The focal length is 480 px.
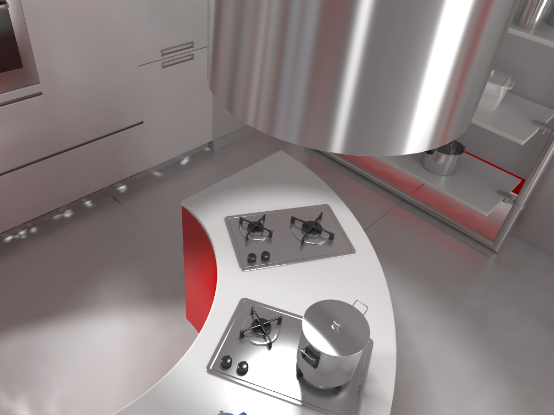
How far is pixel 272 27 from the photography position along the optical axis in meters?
0.83

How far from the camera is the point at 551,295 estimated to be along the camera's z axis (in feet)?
9.75

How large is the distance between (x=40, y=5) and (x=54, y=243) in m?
1.35

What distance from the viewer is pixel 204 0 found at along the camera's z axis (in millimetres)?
3044

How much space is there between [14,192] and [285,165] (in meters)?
1.62

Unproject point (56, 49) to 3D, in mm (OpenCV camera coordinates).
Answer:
(-1151, -826, 2504)

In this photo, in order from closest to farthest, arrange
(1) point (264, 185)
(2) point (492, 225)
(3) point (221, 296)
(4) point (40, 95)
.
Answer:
(3) point (221, 296) < (1) point (264, 185) < (4) point (40, 95) < (2) point (492, 225)

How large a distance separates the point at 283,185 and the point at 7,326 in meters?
1.60

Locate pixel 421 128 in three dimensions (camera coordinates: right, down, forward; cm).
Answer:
(28, -15, 92)

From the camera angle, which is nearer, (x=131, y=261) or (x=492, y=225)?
(x=131, y=261)

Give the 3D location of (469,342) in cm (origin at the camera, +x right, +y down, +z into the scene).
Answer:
(106, 74, 264)

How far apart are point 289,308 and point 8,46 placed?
6.21 feet

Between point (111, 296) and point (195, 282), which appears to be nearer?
point (195, 282)

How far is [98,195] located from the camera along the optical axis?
10.7 ft

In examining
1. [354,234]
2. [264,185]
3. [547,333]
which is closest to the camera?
[354,234]

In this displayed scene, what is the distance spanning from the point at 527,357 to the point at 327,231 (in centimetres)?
156

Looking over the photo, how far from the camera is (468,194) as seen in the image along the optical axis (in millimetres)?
3003

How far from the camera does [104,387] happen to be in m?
2.24

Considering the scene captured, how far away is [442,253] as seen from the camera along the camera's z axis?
10.4ft

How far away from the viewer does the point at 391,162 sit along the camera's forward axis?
10.5 ft

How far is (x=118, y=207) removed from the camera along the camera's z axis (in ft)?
10.5

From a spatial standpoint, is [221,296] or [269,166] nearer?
[221,296]

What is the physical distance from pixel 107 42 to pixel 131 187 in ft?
3.44
